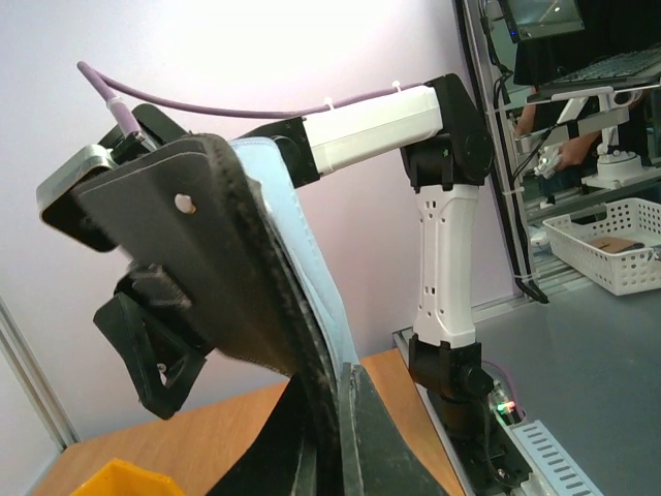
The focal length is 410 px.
How far away from the viewer does point (462, 255) sit? Roughly is fine. Say it as you would aloud.
Answer: forty-seven centimetres
Looking at this photo, is point (401, 427) farther from the camera than point (243, 88)? Reply YES or NO.
Answer: NO
What is the distance between the camera and point (189, 123)? Roughly is fine. Say it as you would aloud.
Answer: seventy-one centimetres
